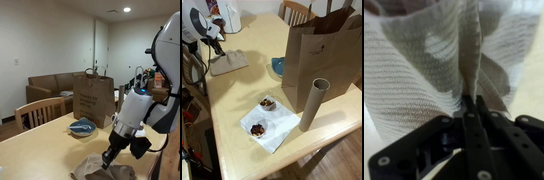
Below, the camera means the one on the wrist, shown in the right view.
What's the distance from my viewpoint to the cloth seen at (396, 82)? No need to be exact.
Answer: ~7 in.
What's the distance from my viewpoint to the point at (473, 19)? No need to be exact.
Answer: ~6 in.
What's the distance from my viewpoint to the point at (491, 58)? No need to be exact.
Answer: ~8 in.
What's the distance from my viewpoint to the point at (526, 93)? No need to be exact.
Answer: ~11 in.
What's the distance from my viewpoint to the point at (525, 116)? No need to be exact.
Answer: ~5 in.
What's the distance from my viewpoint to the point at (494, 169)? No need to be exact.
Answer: ~3 in.
